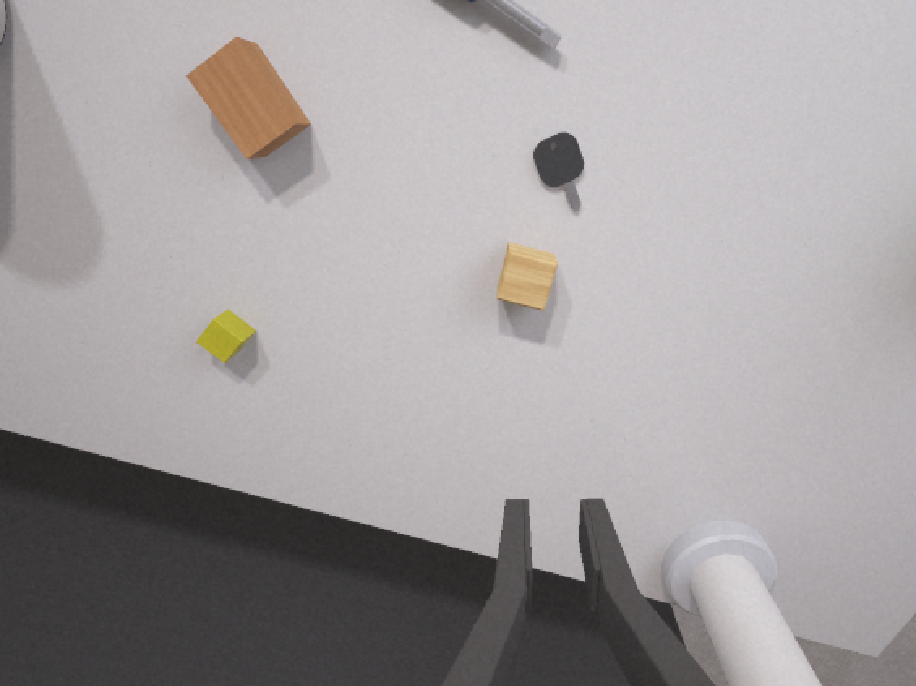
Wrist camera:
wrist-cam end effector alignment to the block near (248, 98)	Left 5.9 inches, up 4.0 inches.
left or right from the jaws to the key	Right.
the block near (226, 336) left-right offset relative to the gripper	Left 7.7 inches.
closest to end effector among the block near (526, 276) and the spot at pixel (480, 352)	The block near (526, 276).
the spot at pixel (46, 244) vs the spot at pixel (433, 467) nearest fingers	The spot at pixel (433, 467).
